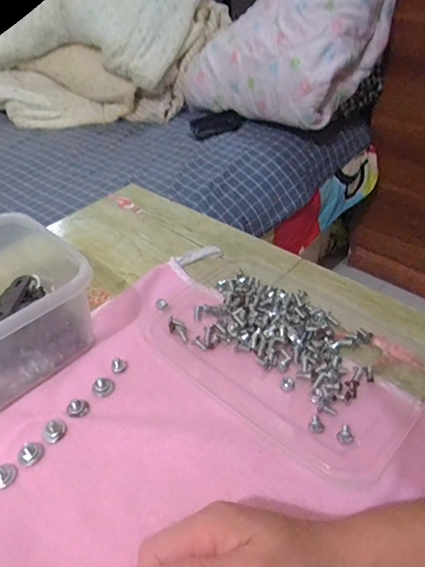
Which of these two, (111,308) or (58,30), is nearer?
(111,308)

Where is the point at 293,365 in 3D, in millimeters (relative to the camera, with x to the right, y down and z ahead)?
(68, 70, 378)

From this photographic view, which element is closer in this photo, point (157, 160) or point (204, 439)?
point (204, 439)

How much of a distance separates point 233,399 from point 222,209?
0.55 m

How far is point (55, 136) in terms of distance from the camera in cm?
109.1

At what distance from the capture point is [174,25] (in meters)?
1.00

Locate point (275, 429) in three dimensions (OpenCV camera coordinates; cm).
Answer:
(4.8, 11.0, 33.6)

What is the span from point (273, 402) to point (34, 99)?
1106 mm

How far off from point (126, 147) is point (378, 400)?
85.5 centimetres

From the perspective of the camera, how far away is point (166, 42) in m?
0.99

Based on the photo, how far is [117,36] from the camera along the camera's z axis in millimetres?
992

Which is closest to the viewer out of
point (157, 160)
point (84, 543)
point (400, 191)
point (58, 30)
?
point (84, 543)

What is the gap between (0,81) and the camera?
3.809 ft

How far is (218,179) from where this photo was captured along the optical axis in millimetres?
874

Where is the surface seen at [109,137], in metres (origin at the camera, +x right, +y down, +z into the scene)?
(-0.256, -0.362, 1.081)

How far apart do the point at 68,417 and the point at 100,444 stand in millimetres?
36

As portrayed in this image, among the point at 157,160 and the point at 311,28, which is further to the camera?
the point at 157,160

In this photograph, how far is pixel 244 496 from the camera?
30.3 cm

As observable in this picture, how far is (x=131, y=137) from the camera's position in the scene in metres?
1.07

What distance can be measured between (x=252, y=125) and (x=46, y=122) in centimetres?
54.1

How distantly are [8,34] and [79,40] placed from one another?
8.03 inches

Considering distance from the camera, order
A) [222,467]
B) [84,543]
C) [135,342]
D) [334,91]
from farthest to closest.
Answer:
1. [334,91]
2. [135,342]
3. [222,467]
4. [84,543]

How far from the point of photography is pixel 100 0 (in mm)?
994
